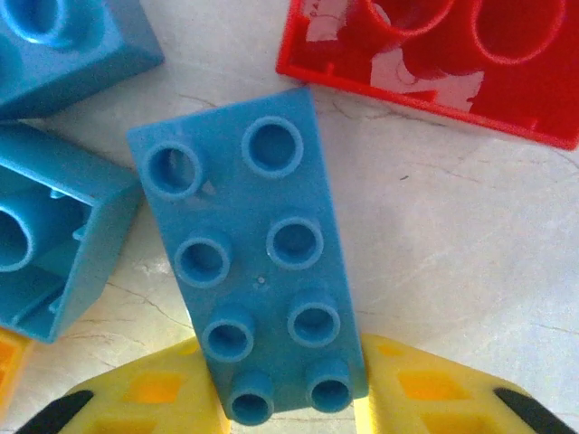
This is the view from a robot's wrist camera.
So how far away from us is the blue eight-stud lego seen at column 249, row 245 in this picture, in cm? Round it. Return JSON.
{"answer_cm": 6}
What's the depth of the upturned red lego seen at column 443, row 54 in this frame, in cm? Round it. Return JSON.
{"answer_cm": 6}
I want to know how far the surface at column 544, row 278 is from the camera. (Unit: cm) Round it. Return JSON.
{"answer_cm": 9}
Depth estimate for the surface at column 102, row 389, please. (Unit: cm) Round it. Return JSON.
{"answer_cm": 6}
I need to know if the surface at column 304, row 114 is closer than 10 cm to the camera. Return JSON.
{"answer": true}
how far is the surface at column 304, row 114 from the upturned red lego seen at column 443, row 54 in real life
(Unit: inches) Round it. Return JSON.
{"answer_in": 1}
